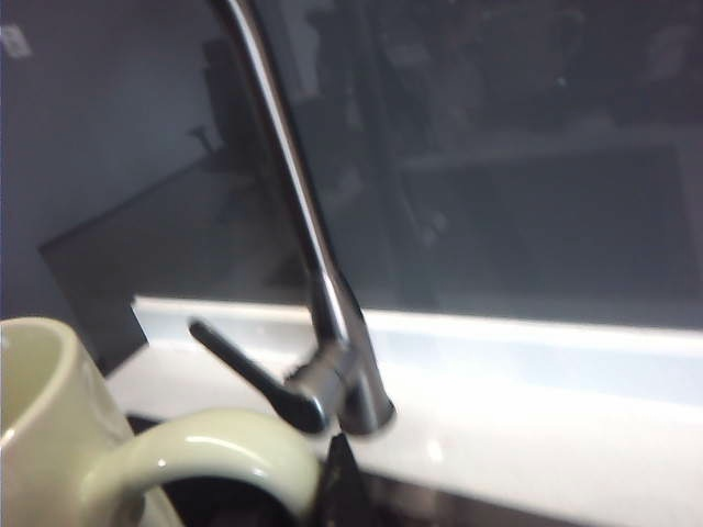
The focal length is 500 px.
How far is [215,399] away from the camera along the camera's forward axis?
0.48 m

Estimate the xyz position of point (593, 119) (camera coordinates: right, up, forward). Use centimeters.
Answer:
(14.4, 8.7, 30.6)

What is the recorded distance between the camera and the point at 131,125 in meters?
0.45

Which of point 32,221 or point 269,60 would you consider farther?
point 32,221

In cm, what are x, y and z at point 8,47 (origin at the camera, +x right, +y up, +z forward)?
(-32.9, 20.2, 46.7)

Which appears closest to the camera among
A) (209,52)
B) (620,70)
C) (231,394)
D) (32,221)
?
(620,70)

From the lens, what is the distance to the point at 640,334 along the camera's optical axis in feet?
1.15

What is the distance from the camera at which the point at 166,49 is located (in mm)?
394

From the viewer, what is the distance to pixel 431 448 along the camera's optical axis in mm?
375

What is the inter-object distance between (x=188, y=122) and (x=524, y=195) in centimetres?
27.7

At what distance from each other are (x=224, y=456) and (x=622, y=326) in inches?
13.93

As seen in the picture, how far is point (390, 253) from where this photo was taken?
0.41m

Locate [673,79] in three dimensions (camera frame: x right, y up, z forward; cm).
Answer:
(17.7, 10.2, 28.1)

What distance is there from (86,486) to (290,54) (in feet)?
1.09

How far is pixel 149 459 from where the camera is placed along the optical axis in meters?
0.08

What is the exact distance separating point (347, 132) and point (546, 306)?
0.655 ft

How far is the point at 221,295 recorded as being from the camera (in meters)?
0.52

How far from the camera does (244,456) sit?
0.257ft

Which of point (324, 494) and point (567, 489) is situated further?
point (567, 489)

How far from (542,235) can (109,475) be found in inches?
12.87

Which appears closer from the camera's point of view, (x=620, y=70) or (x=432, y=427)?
(x=620, y=70)

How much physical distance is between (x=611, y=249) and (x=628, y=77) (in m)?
0.11

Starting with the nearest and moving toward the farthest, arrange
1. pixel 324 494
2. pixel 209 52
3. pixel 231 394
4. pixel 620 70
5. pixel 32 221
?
1. pixel 324 494
2. pixel 620 70
3. pixel 209 52
4. pixel 231 394
5. pixel 32 221
